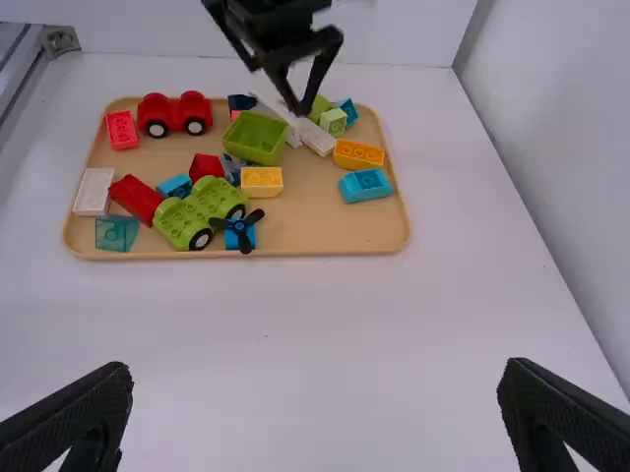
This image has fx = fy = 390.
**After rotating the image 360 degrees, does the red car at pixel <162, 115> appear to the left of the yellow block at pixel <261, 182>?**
yes

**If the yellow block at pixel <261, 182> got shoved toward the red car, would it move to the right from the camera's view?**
no

